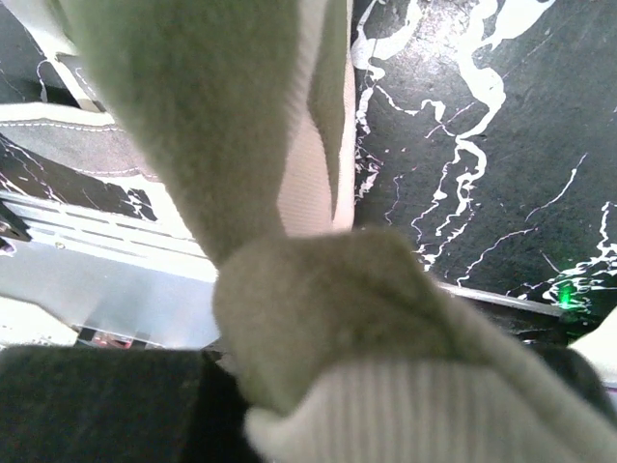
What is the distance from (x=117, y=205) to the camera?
0.304 m

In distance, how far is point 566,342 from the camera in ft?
0.969

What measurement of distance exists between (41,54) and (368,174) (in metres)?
0.176

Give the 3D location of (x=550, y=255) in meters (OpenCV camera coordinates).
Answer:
(0.151, 0.015, 0.233)

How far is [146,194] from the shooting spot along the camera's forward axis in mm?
279

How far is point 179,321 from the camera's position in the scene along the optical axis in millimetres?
578

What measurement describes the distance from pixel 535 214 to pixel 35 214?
41.3 cm

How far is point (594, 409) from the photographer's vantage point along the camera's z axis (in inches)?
1.20

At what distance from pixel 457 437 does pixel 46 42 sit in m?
0.228

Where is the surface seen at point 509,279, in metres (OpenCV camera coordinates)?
(0.143, 0.034, 0.268)

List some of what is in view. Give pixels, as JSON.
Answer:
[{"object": "bunched glove", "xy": [318, 320]}]

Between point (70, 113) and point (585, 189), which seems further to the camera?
point (70, 113)

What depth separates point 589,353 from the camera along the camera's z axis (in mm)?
290

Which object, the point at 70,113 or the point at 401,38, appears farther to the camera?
the point at 70,113

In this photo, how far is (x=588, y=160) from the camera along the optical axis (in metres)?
0.168

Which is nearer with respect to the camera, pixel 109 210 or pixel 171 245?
pixel 109 210

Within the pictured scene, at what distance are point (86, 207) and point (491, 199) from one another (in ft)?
1.014

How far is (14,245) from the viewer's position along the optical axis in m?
0.439
